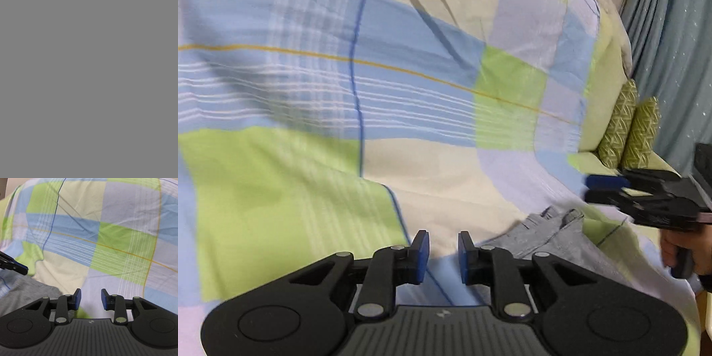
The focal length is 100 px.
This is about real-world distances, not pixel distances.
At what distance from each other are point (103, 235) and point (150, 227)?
5.57 inches

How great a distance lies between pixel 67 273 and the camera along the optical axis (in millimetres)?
293

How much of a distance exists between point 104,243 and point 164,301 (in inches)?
9.93

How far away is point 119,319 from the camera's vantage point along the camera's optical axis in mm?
56

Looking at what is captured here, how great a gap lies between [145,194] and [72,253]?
293 mm

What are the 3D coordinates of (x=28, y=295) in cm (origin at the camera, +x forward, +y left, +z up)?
(19.9, 13.9, -6.6)

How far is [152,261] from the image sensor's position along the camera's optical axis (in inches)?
9.84

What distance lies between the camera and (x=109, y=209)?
26.0 centimetres

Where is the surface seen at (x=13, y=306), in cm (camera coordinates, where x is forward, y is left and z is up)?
(16.5, 16.4, -8.6)

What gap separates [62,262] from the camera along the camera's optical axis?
31.2cm

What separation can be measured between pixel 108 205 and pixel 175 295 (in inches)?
13.57

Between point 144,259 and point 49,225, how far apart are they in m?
0.34

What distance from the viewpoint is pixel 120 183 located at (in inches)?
8.73

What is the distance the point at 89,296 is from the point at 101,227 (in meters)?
0.20

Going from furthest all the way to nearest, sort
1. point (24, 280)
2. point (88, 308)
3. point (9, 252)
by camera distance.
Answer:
point (9, 252)
point (24, 280)
point (88, 308)

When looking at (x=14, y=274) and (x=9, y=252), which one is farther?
(x=9, y=252)

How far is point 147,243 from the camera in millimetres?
245

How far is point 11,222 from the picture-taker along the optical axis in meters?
0.42

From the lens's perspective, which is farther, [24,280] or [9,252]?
[9,252]

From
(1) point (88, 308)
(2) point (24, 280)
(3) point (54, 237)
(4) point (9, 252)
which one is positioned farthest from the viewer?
(4) point (9, 252)

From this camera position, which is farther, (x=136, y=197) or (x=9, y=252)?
(x=9, y=252)

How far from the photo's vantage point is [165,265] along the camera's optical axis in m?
0.23

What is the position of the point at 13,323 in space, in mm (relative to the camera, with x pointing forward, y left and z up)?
(42, 47, -35)
